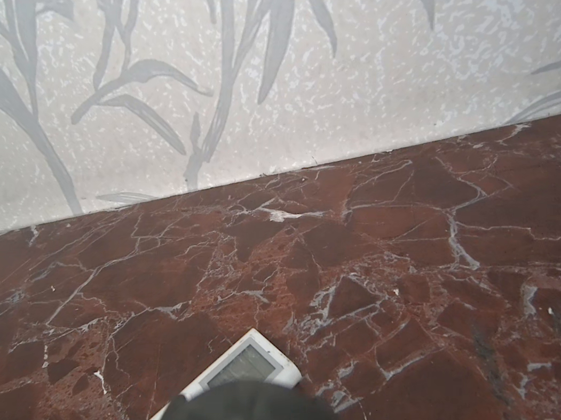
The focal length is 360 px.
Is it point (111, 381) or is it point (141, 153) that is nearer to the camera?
point (111, 381)

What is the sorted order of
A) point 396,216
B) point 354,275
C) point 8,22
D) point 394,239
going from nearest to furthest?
point 354,275 < point 394,239 < point 396,216 < point 8,22

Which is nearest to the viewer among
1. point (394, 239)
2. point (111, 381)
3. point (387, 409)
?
point (387, 409)

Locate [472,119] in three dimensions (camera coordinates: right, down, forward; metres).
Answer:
(0.273, -0.123, 0.552)

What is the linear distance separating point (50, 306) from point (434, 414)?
0.378 m

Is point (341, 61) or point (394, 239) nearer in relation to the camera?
point (394, 239)

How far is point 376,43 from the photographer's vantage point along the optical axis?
1.615ft

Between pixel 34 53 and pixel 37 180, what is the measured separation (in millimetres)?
190

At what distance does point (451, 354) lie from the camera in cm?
26.7

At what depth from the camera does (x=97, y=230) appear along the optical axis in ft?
1.607

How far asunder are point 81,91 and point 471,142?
53.4cm

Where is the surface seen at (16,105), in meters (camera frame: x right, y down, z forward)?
(-0.387, -0.144, 0.489)

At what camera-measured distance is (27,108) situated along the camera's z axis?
1.616 ft

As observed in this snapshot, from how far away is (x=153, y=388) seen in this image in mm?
278

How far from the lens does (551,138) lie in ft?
1.527

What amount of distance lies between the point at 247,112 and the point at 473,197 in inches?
11.96

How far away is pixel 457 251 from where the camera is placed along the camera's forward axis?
0.345 meters

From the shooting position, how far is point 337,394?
0.255 meters

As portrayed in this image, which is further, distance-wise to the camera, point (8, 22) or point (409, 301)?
point (8, 22)

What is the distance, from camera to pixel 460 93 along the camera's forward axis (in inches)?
20.97

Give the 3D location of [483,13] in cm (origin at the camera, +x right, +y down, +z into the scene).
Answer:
(25.4, -23.4, 48.5)

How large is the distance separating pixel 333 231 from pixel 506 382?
0.192m

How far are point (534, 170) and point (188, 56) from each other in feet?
1.420
